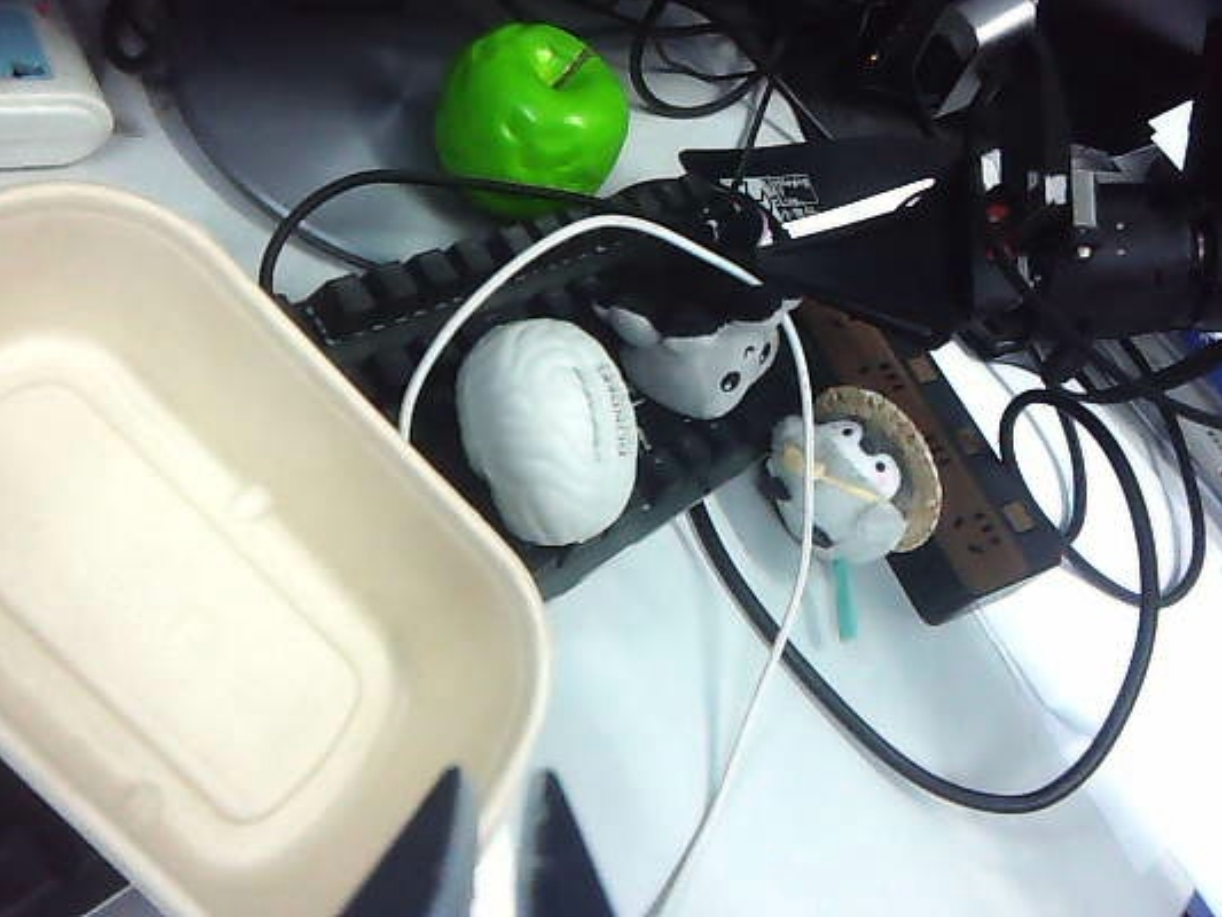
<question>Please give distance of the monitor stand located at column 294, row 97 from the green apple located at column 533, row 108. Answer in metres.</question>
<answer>Roughly 0.107 metres.</answer>
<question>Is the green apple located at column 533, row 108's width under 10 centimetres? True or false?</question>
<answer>true</answer>
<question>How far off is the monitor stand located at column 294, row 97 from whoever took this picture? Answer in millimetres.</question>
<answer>444 millimetres.</answer>
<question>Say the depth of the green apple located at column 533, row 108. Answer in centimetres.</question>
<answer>41.7 centimetres.</answer>
